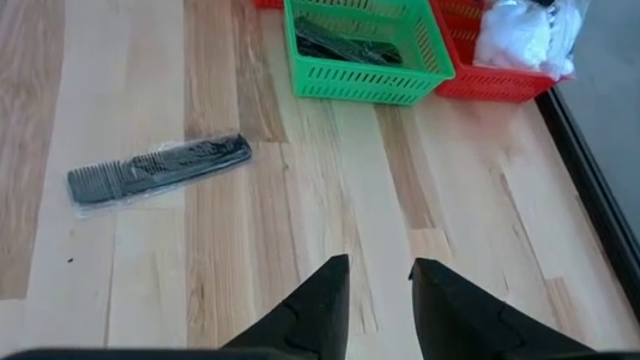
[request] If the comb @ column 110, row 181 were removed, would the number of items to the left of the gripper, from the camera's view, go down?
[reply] Yes.
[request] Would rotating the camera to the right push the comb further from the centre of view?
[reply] Yes.
